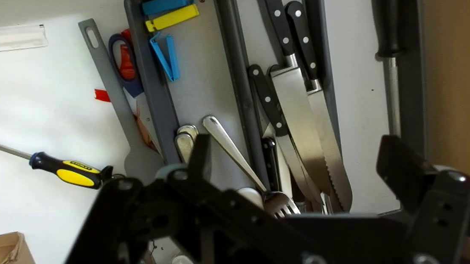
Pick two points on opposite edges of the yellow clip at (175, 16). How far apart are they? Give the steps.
Actual span ~ 6.4 cm
Opposite edges: (146, 27), (197, 9)
Span in the image = sqrt((197 - 146)**2 + (27 - 9)**2) = 54 px
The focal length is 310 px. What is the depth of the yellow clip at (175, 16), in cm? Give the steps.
Depth = focal length * actual span / span in the image = 310 * 6.4 / 54 = 36.7 cm
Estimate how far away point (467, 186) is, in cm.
10.9
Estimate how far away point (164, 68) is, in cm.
38.1
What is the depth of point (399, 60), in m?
0.407
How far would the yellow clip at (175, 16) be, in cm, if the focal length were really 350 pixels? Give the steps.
Depth = focal length * actual span / span in the image = 350 * 6.4 / 54 = 41.5 cm
